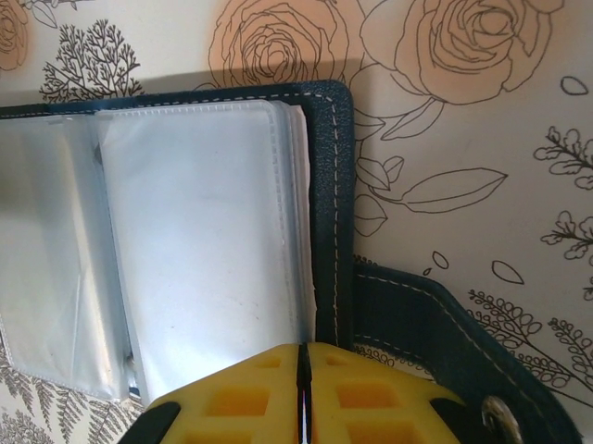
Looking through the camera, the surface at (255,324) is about 93 mm away.
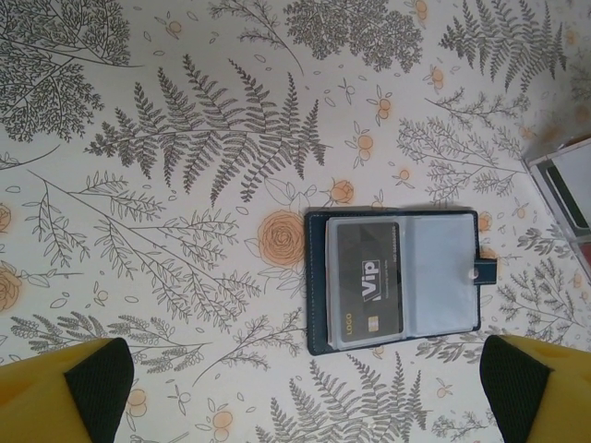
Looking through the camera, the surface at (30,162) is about 208 mm away.
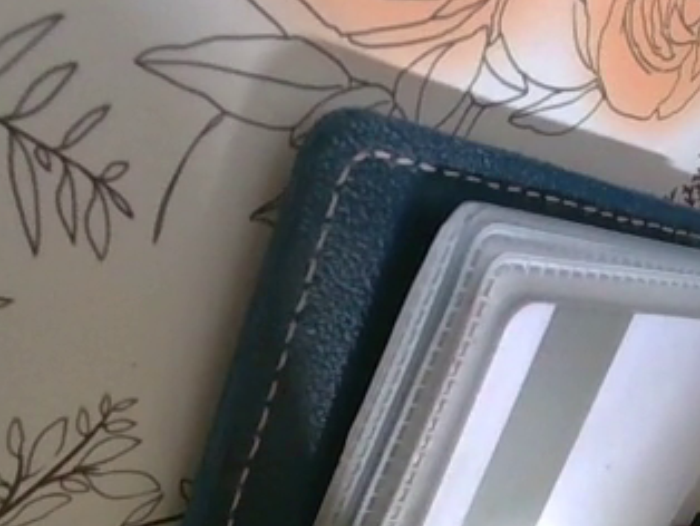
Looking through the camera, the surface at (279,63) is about 73 mm away.
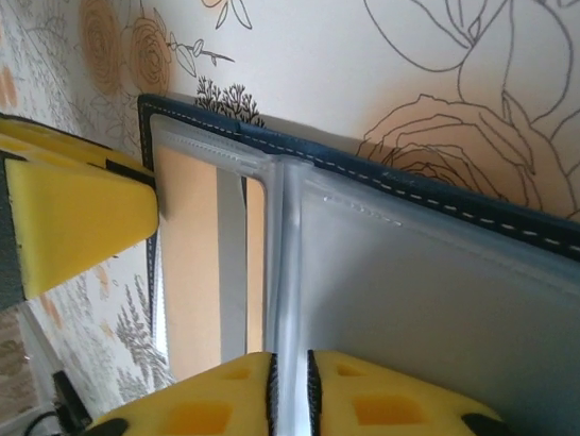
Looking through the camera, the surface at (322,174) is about 85 mm away.
